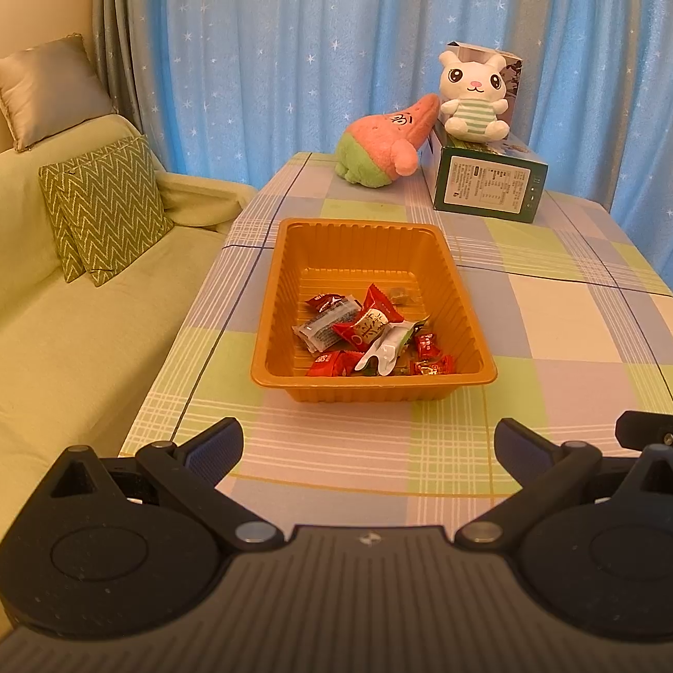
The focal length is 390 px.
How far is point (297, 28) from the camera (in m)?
0.835
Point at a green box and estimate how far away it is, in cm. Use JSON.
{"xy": [498, 178], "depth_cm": 63.9}
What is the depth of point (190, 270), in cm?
104.7
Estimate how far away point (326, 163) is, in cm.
82.1
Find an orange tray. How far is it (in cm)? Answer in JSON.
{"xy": [317, 255], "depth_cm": 51.5}
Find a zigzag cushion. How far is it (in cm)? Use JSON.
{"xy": [110, 197], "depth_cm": 93.0}
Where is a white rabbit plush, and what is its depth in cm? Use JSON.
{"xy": [472, 87], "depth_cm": 57.0}
